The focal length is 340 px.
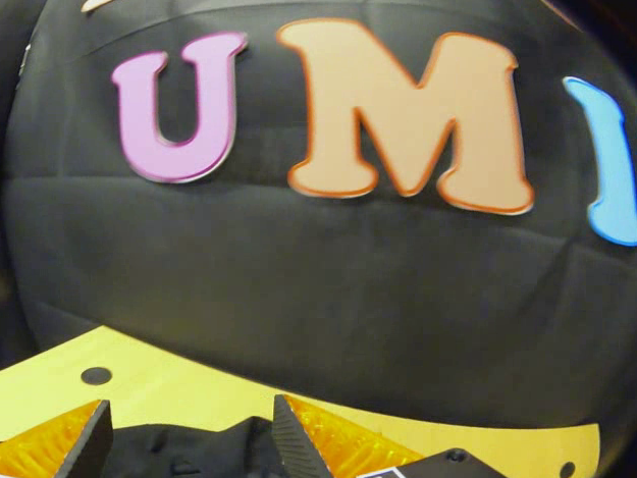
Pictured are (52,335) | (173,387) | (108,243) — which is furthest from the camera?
(52,335)

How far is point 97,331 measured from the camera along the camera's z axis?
51.6 cm

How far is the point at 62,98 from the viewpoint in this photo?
53.8 cm

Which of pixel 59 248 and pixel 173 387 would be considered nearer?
pixel 173 387

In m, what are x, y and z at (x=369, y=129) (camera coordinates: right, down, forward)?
(0.079, -0.163, 0.431)

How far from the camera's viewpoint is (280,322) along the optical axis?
1.603 ft

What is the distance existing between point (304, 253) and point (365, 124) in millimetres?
219

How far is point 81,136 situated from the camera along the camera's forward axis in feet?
1.758

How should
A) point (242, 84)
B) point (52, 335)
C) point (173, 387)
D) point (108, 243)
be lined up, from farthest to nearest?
point (52, 335) → point (108, 243) → point (242, 84) → point (173, 387)

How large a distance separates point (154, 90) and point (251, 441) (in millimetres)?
630

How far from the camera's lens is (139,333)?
0.552 meters

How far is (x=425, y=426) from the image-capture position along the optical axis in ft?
1.358

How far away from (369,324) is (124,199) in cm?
47.4

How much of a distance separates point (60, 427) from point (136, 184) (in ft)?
1.759

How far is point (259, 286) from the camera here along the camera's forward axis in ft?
1.613

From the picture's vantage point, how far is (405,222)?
0.439 m

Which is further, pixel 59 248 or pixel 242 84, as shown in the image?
pixel 59 248

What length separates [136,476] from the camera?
0.197 m

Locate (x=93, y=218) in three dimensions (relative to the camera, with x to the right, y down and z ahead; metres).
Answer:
(-0.427, -0.061, 0.548)

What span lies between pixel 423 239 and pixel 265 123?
27.8 cm

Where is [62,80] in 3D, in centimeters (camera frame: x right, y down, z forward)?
(-51.0, -45.6, 52.9)

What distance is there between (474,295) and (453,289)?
0.113 feet

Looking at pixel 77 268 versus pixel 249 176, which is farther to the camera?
pixel 77 268
